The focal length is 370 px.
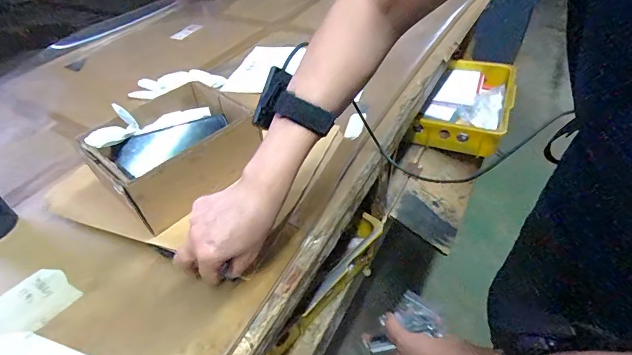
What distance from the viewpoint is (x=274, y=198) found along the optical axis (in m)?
0.374

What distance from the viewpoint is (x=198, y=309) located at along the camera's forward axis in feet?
1.389

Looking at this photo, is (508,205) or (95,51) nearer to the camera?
(95,51)

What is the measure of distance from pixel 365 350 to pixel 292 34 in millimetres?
966

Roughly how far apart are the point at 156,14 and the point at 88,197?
2.919 ft

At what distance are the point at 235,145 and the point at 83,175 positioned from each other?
27.9cm

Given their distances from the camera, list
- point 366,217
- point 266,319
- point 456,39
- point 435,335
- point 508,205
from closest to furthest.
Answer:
point 266,319, point 435,335, point 366,217, point 456,39, point 508,205

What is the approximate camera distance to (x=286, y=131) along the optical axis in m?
0.368

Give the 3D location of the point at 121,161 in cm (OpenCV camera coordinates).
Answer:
(-27.7, -2.4, 52.6)

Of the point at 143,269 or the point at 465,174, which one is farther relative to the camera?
the point at 465,174

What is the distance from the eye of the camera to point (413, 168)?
0.898 metres

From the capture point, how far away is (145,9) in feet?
4.069

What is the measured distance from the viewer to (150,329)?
1.356 ft

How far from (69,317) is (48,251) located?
0.415ft

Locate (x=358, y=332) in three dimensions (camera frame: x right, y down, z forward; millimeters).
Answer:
(139, 504, 1196)

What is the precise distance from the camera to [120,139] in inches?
20.41

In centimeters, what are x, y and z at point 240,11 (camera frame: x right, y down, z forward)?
(-24.8, -54.6, 121.4)

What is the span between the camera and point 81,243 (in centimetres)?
51.8

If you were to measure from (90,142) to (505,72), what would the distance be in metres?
1.051

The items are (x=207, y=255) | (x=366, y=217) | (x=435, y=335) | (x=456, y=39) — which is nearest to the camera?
(x=207, y=255)

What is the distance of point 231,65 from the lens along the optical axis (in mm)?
913

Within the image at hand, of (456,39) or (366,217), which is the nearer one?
(366,217)

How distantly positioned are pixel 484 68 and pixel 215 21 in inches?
33.31
